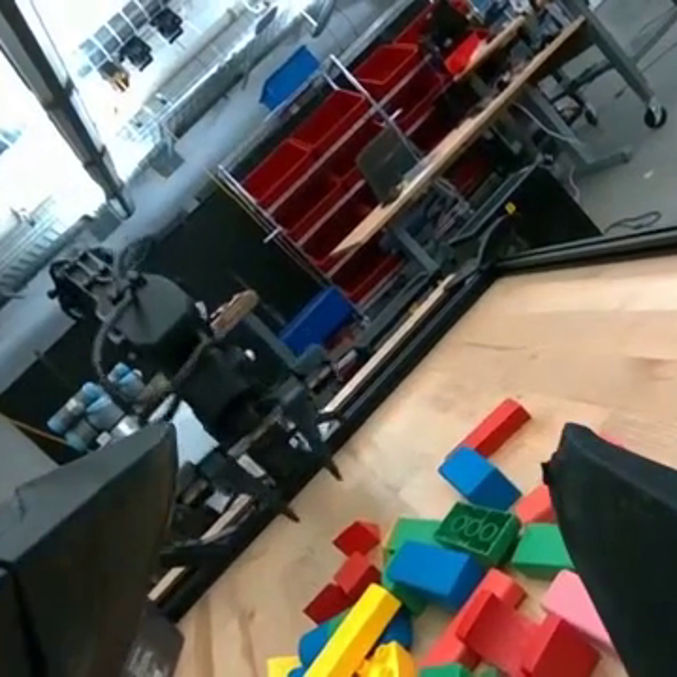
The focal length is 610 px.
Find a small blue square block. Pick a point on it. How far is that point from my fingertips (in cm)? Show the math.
Where the fingertips would meet: at (371, 446), depth ≈ 10.9 cm
Small blue square block: at (440, 572), depth ≈ 37.2 cm
Forward = object depth - fingertip depth = 37.2 - 10.9 = 26.3 cm
Right of the fingertips ≈ 6.8 cm
Down from the fingertips ≈ 12.2 cm
Distance = √(forward² + right² + down²) = √(26.3² + 6.8² + 12.2²) = 29.8 cm
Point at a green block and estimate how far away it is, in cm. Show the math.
Position in the image: (540, 555)
Edges: (542, 523), (542, 576)
Size in pixels = 576 - 523 = 53 px
True size ≈ 2.9 cm
Depth = focal length × true size / size in pixels = 610 × 2.9 / 53 = 33.4 cm
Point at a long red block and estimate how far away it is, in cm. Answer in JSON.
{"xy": [506, 420], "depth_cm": 48.3}
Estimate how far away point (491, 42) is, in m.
3.800
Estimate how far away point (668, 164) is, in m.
2.933
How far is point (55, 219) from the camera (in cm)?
456.8
